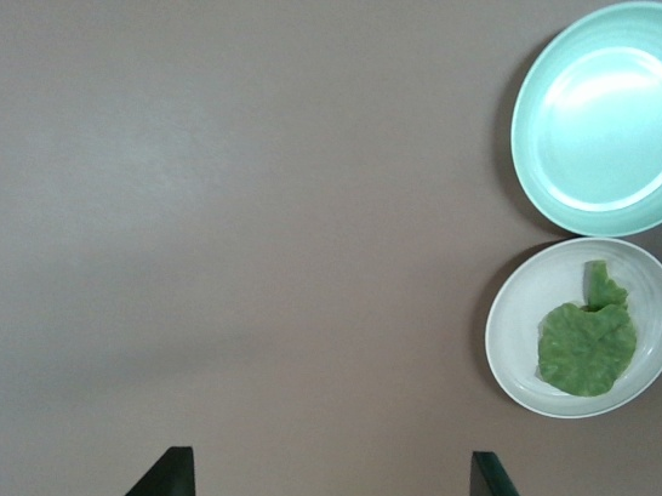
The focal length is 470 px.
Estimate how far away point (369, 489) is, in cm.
56.7
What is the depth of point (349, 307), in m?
0.499
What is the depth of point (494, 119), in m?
0.442
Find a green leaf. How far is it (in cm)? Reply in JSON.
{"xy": [586, 346], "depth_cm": 49.4}
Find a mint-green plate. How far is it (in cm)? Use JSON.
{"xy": [623, 115], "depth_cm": 43.4}
